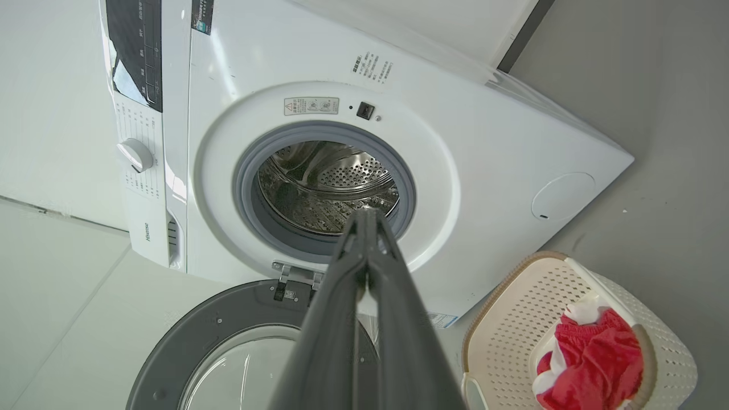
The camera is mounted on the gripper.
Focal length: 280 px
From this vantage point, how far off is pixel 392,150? 0.476 m
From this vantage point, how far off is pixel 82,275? 1.154 m
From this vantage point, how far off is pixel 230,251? 0.608 m
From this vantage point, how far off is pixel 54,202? 1.325 m
